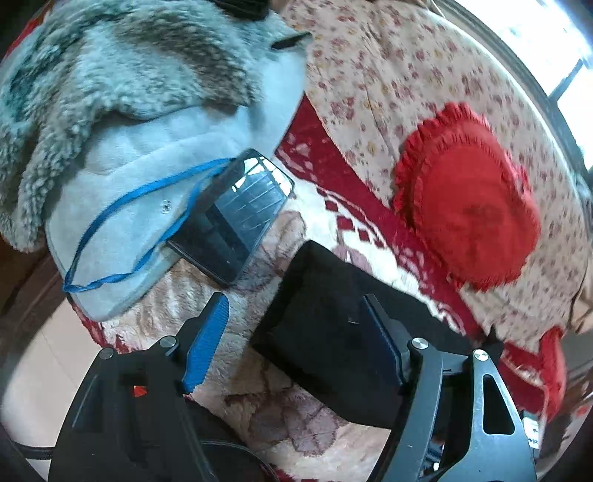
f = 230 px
### Of the two, the grey fleecy jacket at pixel (129, 93) and the dark-screened phone at pixel (237, 219), which is closest to the camera?
grey fleecy jacket

### I'm curious how wide the dark-screened phone at pixel (237, 219) is. (Unit: cm) Number only.
7.8

### Distance of the plush red-and-cream blanket at pixel (281, 419) from the lens? (Unit: cm) Number only.
16.3

### The floral quilt at pixel (370, 74) and the red heart-shaped cushion at pixel (470, 208): which of them is farther from the lens?
floral quilt

